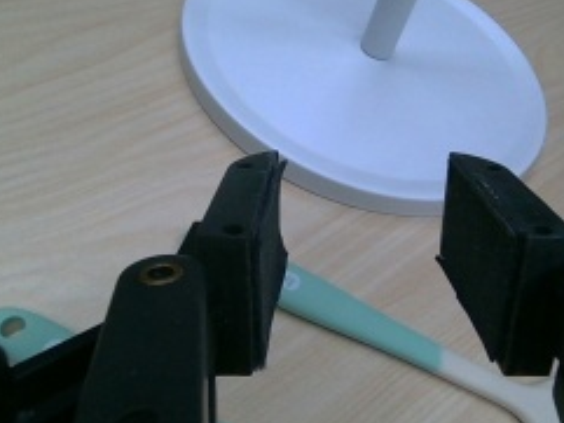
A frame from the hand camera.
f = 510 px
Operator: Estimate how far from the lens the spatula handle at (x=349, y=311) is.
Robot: 0.189 m.
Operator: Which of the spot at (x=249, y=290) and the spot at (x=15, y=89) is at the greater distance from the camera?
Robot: The spot at (x=15, y=89).
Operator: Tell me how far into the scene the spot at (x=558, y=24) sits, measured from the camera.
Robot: 0.365 m.
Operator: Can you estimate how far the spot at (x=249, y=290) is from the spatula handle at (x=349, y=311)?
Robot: 0.114 m.
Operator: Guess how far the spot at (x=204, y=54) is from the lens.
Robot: 0.245 m.
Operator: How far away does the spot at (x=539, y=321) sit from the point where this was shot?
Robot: 0.079 m.
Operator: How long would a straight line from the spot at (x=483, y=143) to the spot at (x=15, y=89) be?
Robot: 0.219 m.
